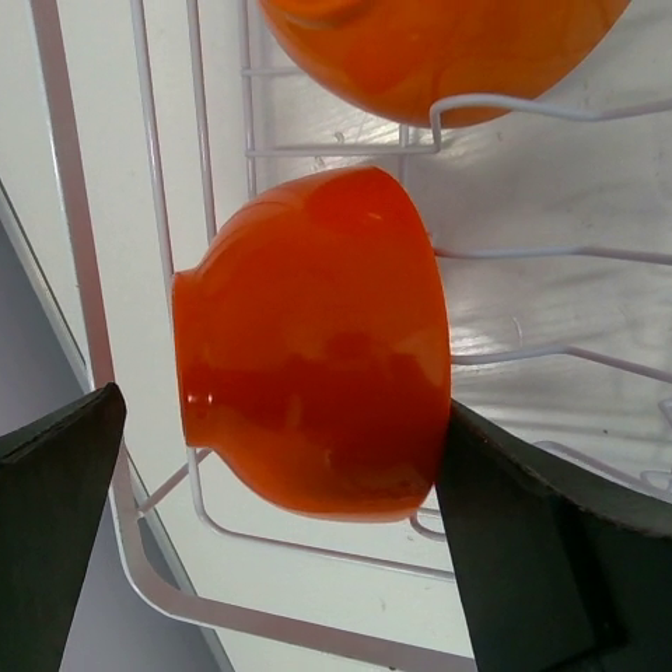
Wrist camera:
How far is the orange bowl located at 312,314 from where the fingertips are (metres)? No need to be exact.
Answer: The gap from the gripper tips to the orange bowl located at 312,314 is around 0.04 m.
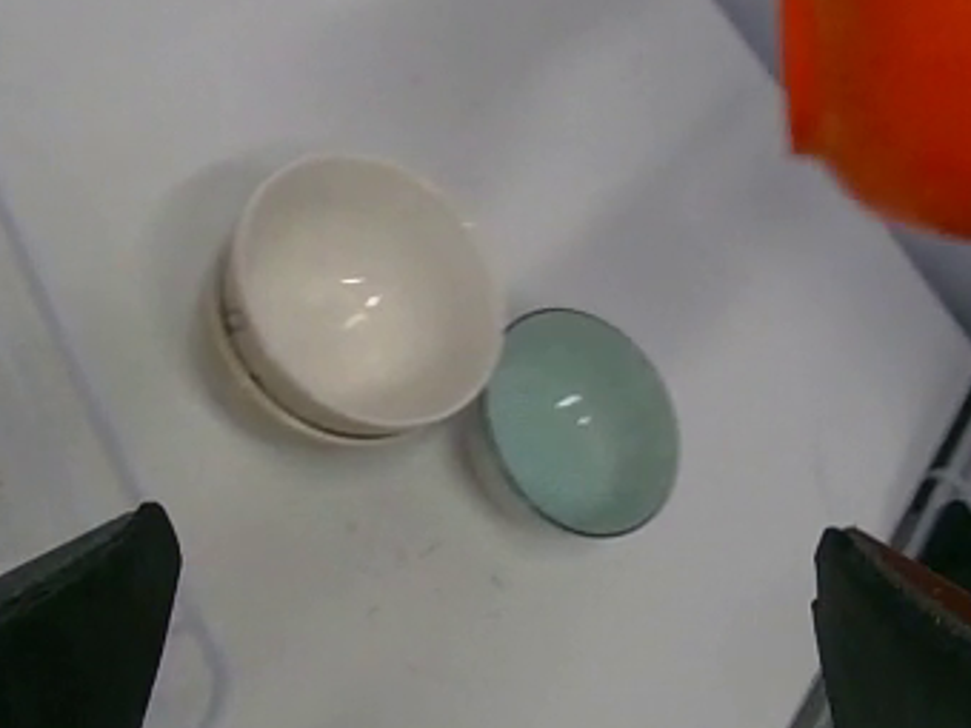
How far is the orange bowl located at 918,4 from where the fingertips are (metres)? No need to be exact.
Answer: The gap from the gripper tips to the orange bowl located at 918,4 is around 0.20 m.
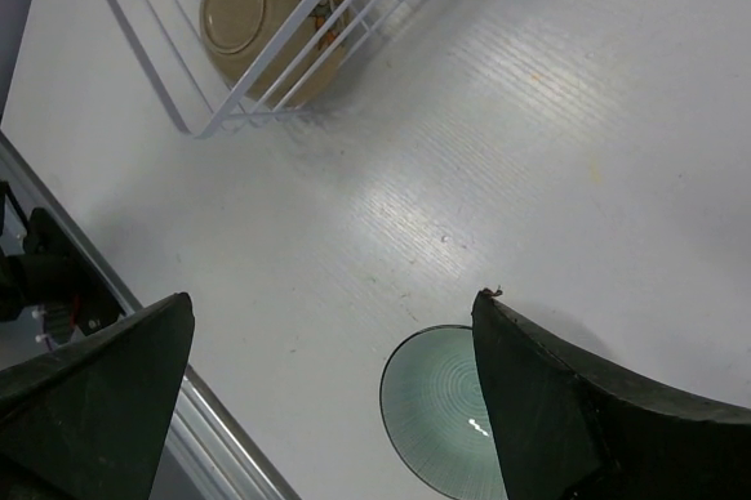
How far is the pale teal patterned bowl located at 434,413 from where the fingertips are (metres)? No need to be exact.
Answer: The gap from the gripper tips to the pale teal patterned bowl located at 434,413 is around 0.24 m.
